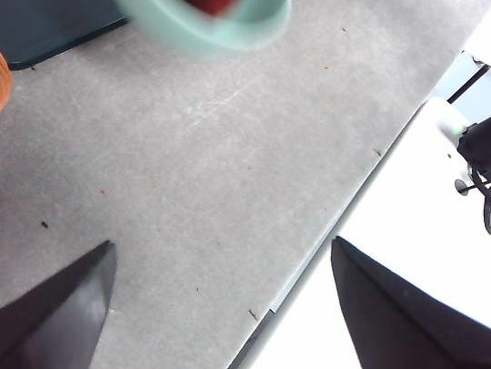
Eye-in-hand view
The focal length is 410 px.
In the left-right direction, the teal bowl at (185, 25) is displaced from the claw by 25 mm left.
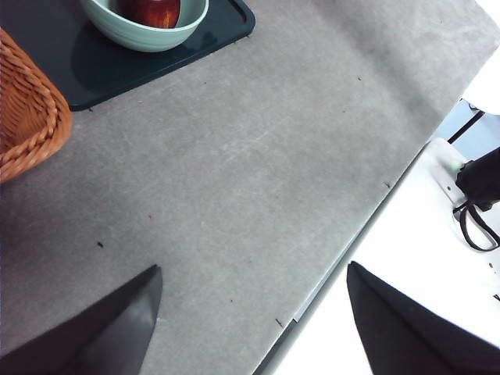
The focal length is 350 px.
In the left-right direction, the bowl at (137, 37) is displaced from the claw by 105 mm left.
